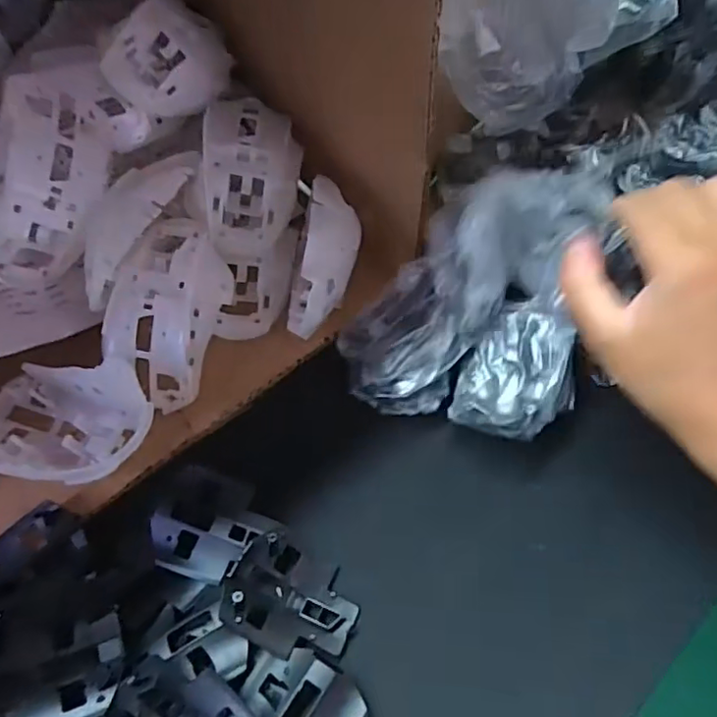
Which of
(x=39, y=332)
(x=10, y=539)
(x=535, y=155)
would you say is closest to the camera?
(x=10, y=539)

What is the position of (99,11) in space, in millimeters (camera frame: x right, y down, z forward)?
(-175, -235, 400)

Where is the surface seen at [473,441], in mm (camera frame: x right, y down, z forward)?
(67, 48, 343)

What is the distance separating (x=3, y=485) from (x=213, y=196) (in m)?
0.20

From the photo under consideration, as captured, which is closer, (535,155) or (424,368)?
(424,368)

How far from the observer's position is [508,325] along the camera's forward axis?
331 millimetres

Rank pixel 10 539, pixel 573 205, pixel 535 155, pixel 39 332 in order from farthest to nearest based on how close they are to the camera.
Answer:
pixel 535 155
pixel 39 332
pixel 10 539
pixel 573 205

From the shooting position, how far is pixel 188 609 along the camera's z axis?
287mm

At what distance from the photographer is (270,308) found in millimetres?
373

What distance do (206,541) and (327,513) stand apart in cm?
6.6

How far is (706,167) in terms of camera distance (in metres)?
0.38

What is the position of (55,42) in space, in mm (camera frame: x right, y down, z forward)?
(-194, -203, 379)

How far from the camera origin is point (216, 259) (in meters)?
0.35

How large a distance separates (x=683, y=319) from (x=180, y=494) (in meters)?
0.26

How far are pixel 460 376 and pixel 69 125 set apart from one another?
0.843 feet

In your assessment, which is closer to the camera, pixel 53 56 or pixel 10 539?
pixel 10 539

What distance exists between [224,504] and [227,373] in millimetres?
89

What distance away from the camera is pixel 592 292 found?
275 millimetres

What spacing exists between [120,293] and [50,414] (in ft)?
0.29

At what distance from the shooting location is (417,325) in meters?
0.32

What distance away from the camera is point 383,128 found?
36.2cm

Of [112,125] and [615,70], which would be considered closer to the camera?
[112,125]

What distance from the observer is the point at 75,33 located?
1.269 ft
